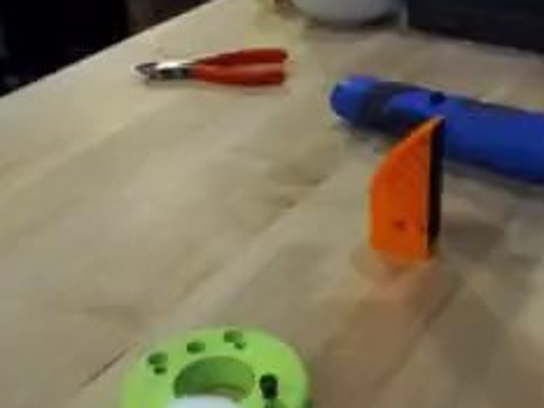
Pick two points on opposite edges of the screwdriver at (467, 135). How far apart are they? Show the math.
Physical span ≈ 4.4 cm
Endpoints: (461, 162), (475, 101)
Apparent span = √((475 − 461)² + (162 − 101)²) = 63 px
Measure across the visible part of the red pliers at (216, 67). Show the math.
Physical span ≈ 12.9 cm
Endpoints: (138, 67), (283, 67)
Apparent span = 283 − 138 = 145 px
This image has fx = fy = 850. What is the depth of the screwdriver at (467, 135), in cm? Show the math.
Depth = focal length × physical span / apparent span = 850 × 4.4 / 63 = 59.4 cm
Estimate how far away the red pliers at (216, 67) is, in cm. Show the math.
Depth = focal length × physical span / apparent span = 850 × 12.9 / 145 = 75.6 cm
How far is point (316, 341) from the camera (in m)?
0.458
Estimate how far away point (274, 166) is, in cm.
62.2
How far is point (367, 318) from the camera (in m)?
0.475
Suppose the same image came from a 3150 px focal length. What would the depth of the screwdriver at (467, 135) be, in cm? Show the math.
Depth = focal length × physical span / apparent span = 3150 × 4.4 / 63 = 220.0 cm
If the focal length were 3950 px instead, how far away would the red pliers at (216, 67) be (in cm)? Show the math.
Depth = focal length × physical span / apparent span = 3950 × 12.9 / 145 = 351.4 cm
